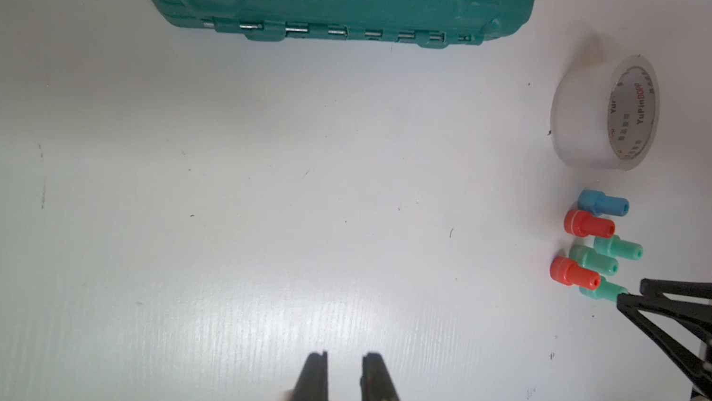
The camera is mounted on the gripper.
Estimate the tape roll at 604,116's real width, not how big it looks in the image.
(A) 43.3 cm (B) 21.4 cm (C) 10.5 cm
C
